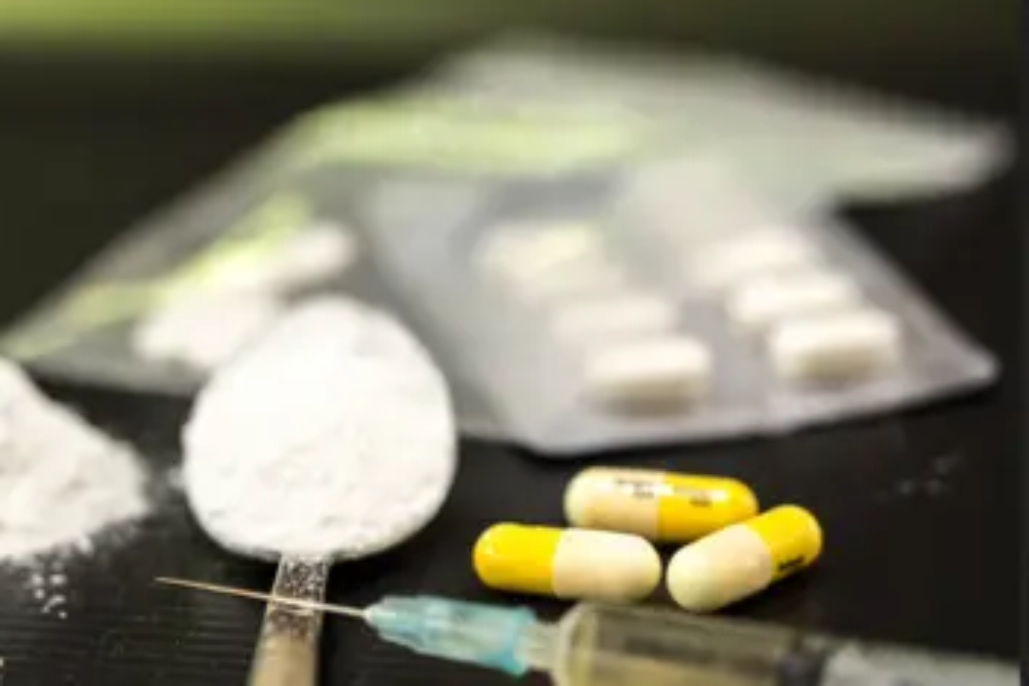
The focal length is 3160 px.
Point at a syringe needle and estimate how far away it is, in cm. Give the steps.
Location: (268, 596)
Edges: (156, 578), (362, 614)
Apparent size = sqrt((362 - 156)**2 + (614 - 578)**2) = 209 px
True size ~ 2.0 cm
Distance from the camera = focal length * true size / apparent size = 3160 * 2.0 / 209 = 30.2 cm
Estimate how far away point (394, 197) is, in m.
0.394
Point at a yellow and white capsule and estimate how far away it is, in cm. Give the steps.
Location: (658, 502)
Edges: (567, 499), (757, 508)
Apparent size = sqrt((757 - 567)**2 + (508 - 499)**2) = 190 px
True size ~ 1.8 cm
Distance from the camera = focal length * true size / apparent size = 3160 * 1.8 / 190 = 29.9 cm
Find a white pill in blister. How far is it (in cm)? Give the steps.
Location: (649, 370)
Edges: (584, 376), (710, 367)
Apparent size = sqrt((710 - 584)**2 + (376 - 367)**2) = 126 px
True size ~ 1.3 cm
Distance from the camera = focal length * true size / apparent size = 3160 * 1.3 / 126 = 32.6 cm
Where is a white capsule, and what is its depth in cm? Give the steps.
Location: (567, 564)
Edges: (473, 555), (661, 573)
Apparent size = sqrt((661 - 473)**2 + (573 - 555)**2) = 189 px
True size ~ 1.8 cm
Distance from the camera = focal length * true size / apparent size = 3160 * 1.8 / 189 = 30.1 cm
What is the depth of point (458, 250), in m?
0.381
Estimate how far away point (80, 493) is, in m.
0.320
